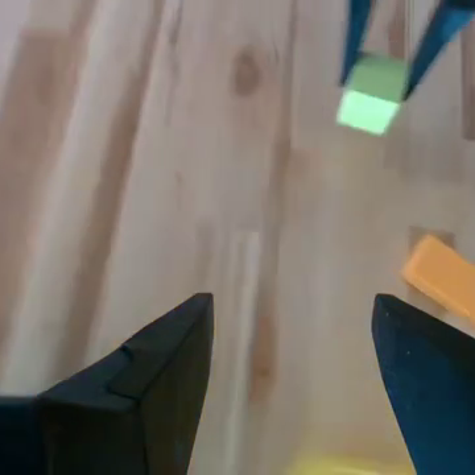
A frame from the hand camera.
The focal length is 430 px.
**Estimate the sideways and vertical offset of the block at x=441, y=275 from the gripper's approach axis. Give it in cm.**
right by 9.9 cm, down by 5.2 cm

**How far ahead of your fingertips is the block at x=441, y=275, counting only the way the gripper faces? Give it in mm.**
about 140 mm

